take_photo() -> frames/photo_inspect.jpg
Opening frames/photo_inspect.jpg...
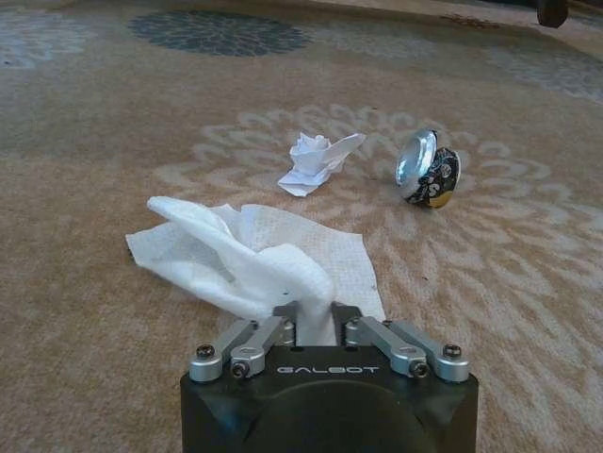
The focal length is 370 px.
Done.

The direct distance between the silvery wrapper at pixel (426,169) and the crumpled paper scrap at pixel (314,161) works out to 10cm.
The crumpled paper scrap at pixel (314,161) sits 35cm from the camera.
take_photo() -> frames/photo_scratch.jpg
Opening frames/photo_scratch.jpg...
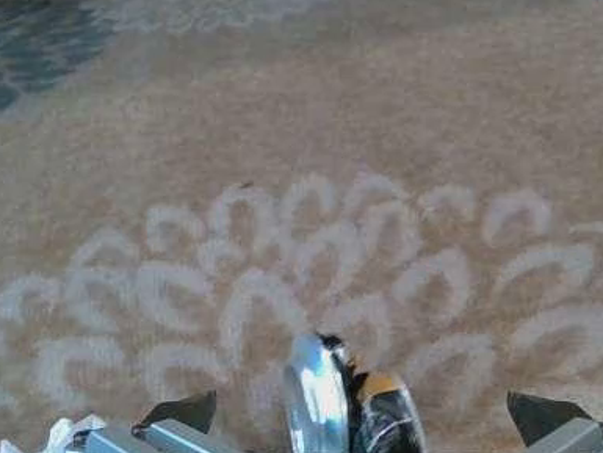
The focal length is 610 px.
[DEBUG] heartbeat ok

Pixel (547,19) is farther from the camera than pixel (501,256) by 25cm.
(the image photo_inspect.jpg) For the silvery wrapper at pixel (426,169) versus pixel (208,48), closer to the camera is the silvery wrapper at pixel (426,169).
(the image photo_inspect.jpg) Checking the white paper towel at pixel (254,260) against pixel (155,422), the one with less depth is pixel (155,422).
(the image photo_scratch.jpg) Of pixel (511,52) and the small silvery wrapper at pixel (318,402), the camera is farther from pixel (511,52).
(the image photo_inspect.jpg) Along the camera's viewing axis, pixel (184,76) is 56cm out.
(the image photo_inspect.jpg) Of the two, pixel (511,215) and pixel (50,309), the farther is pixel (511,215).
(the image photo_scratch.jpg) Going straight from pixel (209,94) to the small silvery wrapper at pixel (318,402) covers 37cm.
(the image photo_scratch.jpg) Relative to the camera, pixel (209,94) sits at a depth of 52cm.
